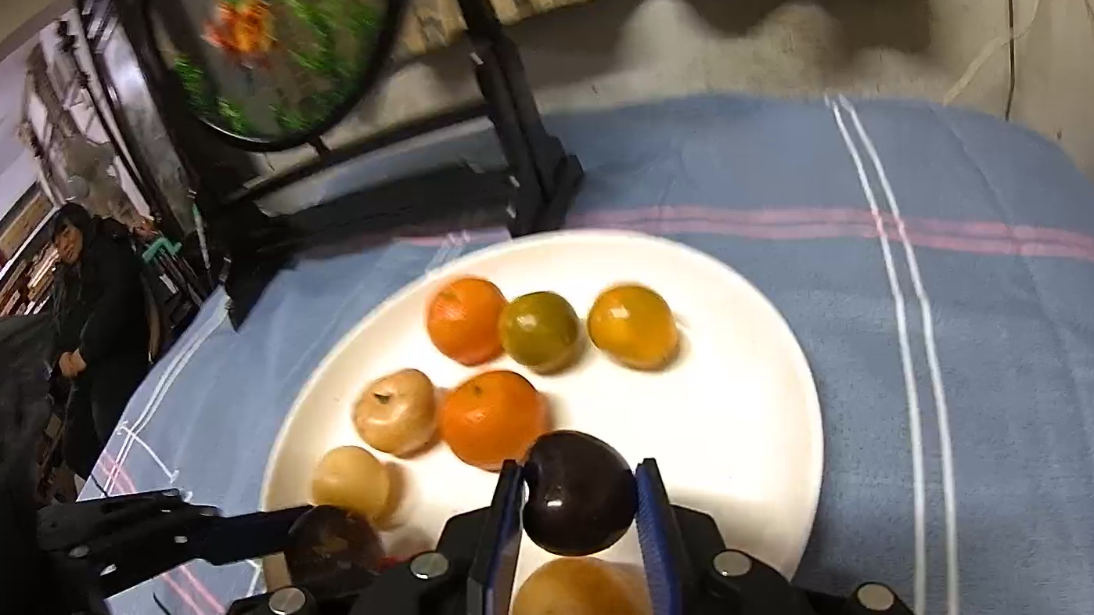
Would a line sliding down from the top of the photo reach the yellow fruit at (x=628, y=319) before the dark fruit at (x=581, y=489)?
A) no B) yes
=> B
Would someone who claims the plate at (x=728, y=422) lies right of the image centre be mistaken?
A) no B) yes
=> A
